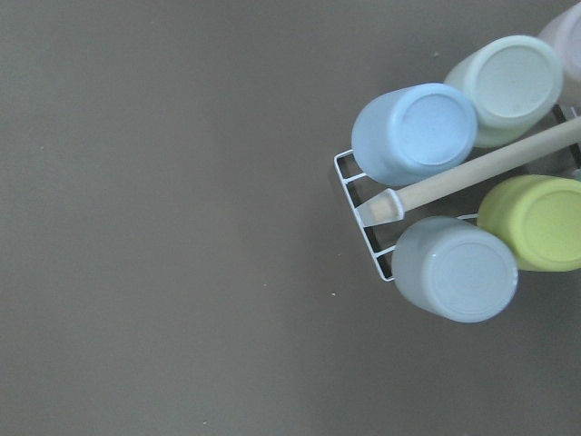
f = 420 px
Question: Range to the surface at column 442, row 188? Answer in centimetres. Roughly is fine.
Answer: About 26 cm

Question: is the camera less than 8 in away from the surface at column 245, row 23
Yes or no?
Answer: No

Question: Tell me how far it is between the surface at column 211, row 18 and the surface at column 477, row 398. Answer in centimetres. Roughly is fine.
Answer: About 46 cm

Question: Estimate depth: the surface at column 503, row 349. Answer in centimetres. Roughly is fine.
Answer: About 40 cm

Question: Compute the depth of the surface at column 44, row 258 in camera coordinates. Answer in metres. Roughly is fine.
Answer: About 0.43 m

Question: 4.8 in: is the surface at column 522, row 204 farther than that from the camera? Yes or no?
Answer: Yes

